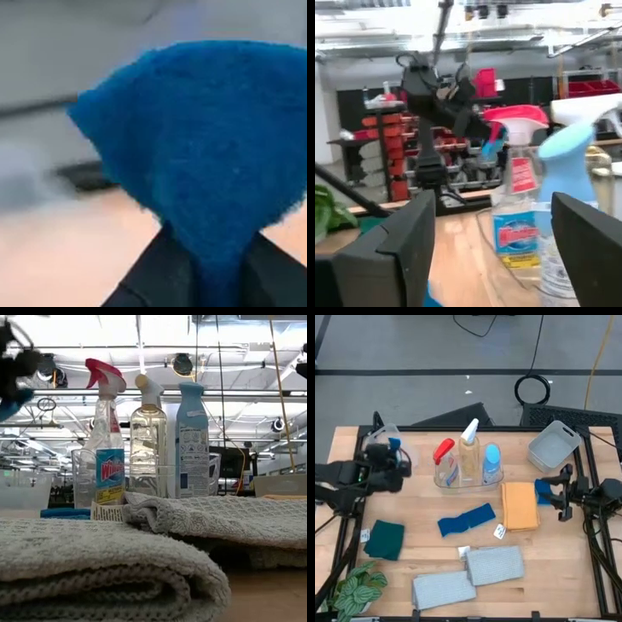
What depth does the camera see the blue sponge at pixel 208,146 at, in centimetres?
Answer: Around 9 cm.
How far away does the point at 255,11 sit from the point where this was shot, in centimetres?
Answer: Around 221 cm.
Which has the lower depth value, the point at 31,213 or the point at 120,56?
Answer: The point at 31,213.
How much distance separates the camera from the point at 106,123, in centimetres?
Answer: Around 9 cm.
